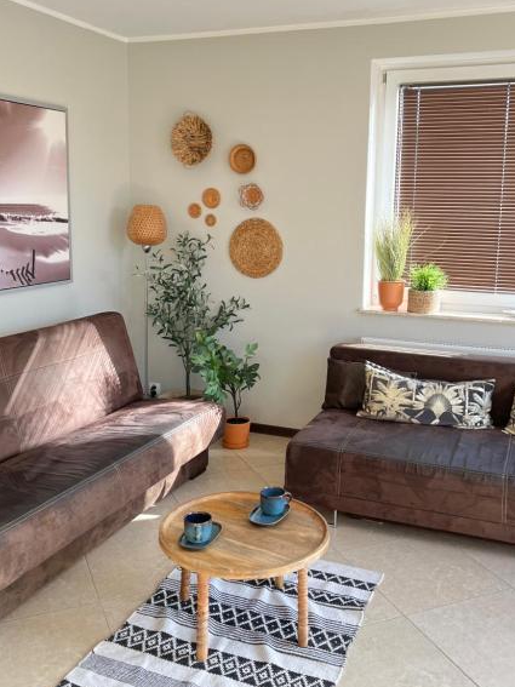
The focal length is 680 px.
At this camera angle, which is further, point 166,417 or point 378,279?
point 378,279

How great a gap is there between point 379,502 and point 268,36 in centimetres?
270

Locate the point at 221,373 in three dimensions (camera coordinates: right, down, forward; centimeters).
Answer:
(-22, 18, 405)

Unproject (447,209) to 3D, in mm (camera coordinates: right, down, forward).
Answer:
(1115, -789, 3900)

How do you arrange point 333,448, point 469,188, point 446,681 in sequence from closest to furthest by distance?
point 446,681 → point 333,448 → point 469,188

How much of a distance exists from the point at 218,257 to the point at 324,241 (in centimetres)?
71

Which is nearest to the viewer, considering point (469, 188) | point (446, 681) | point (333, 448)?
point (446, 681)

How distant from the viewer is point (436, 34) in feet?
11.6

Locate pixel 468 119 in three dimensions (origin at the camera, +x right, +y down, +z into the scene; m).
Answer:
(1.20, -1.28, 3.76)

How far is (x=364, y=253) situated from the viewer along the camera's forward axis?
3932mm

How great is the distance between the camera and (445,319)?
380cm

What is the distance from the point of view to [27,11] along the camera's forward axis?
11.3 ft

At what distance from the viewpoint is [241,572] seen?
216 centimetres

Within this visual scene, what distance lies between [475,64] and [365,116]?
0.66 meters

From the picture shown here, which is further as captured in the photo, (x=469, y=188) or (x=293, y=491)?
(x=469, y=188)

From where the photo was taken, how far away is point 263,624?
97.5 inches

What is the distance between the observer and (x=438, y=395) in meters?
3.36

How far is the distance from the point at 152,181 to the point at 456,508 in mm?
2756

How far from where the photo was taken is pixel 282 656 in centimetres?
231

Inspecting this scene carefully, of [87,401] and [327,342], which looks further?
[327,342]

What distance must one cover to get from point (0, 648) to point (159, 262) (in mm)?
2616

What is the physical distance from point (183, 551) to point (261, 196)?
95.4 inches

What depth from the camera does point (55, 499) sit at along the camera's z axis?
2.51 meters
